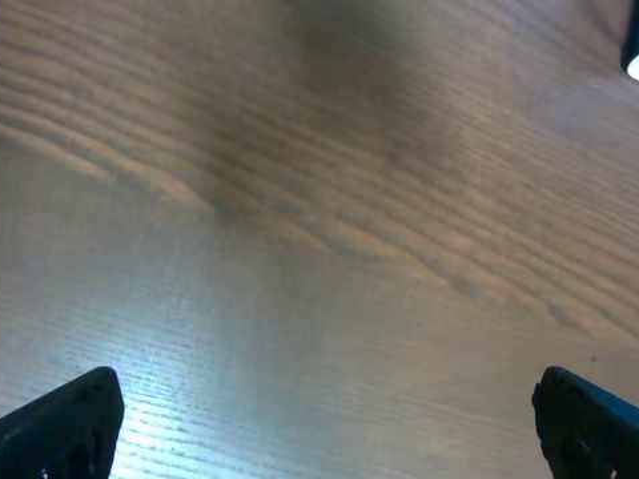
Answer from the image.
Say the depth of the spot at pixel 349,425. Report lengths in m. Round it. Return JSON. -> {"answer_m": 0.27}
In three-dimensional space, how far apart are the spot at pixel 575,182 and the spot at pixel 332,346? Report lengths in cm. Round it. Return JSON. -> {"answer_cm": 22}
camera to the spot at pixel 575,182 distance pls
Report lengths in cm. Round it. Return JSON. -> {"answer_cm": 31}
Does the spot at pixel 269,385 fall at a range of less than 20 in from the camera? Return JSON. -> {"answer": true}
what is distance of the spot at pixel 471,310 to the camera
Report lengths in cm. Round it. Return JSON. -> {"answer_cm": 29}
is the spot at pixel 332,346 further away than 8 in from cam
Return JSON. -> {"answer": true}
